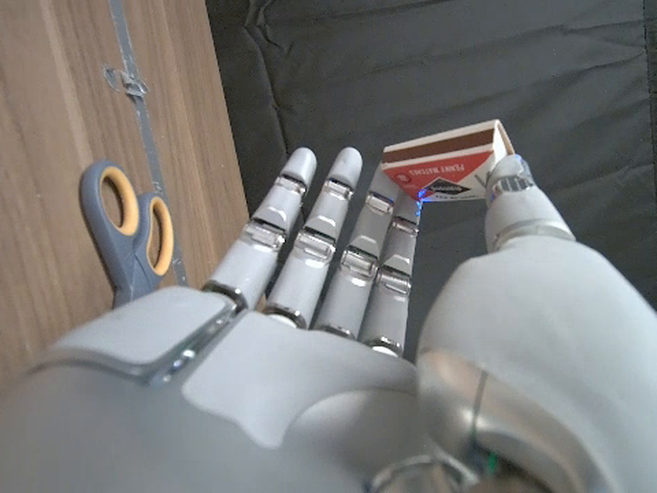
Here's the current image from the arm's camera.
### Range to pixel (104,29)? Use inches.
About 10.9 inches

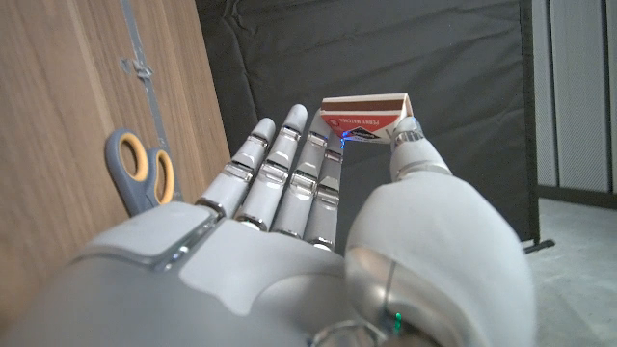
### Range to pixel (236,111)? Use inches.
About 21.0 inches

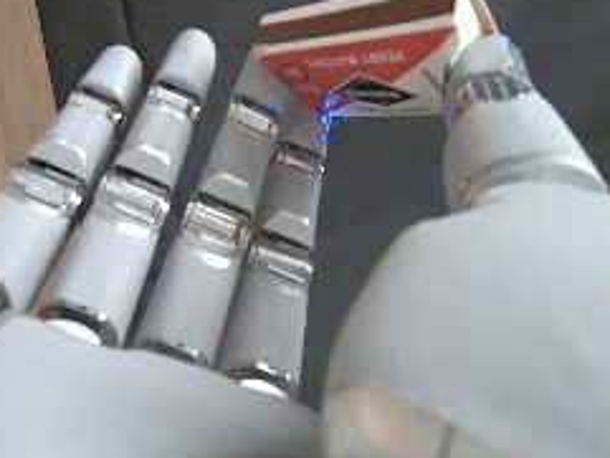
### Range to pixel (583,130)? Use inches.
About 24.9 inches

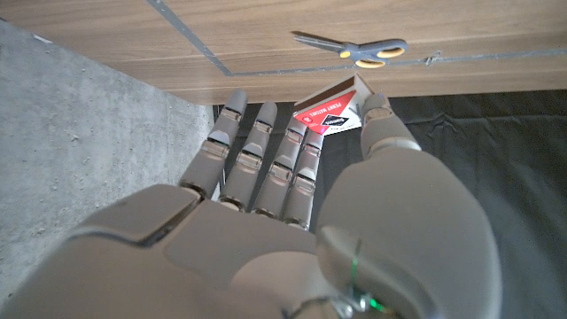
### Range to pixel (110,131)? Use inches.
About 15.7 inches

